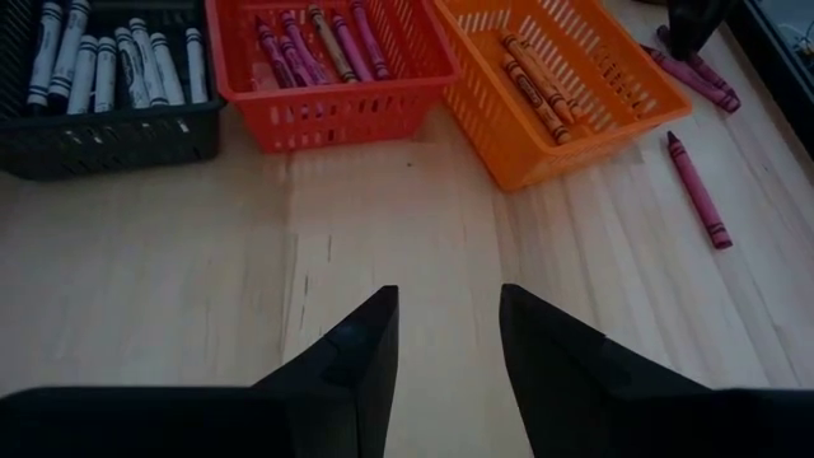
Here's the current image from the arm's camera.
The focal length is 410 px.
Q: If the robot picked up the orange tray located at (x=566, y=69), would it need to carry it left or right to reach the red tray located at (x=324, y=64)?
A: Left
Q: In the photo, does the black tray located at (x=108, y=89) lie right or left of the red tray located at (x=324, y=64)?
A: Left
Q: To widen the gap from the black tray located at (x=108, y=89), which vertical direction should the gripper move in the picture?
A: Down
